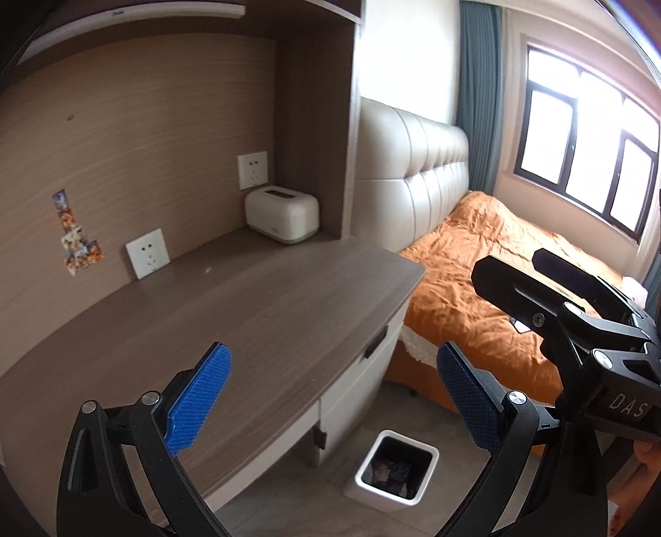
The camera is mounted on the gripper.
The picture puts the spot at column 360, row 400 at a depth of 65 cm.
The straight-line distance between the spot at column 322, row 389 and the spot at column 360, row 400 is 43 cm.
The direct distance between the spot at column 255, row 321 and the spot at column 407, row 487 works out to 79 cm.
The actual distance between the spot at column 422, row 92 and the spot at column 251, row 170 is close to 118 cm.
Seen from the camera, the spot at column 200, row 355 lies at a depth of 30 cm.
The depth of the spot at column 407, row 487 exceeds that of the spot at column 255, row 321 by 25 cm.
